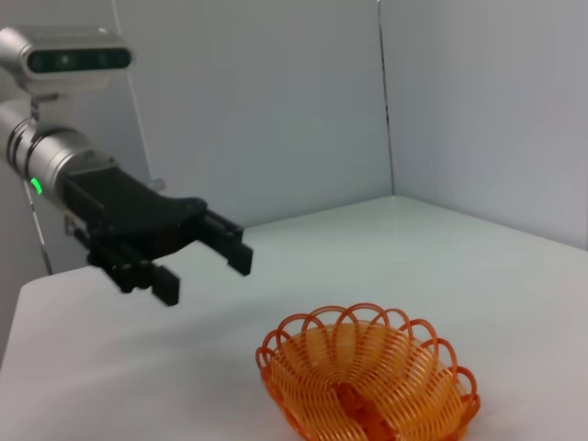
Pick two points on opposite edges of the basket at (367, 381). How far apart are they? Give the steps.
Real span ≈ 12.7 cm
Edges: (260, 372), (469, 372)
Apparent span = 469 - 260 = 209 px
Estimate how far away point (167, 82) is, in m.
0.773
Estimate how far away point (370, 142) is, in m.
0.901
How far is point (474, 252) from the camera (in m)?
0.626
